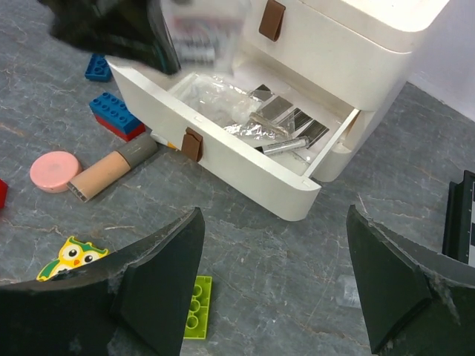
If the gripper moved a little to the left in this view, would it get closer to the pink disc?
yes
Should someone behind the camera, looking the same way, grab the pink disc with their right or left hand if they want to reach across their body?
right
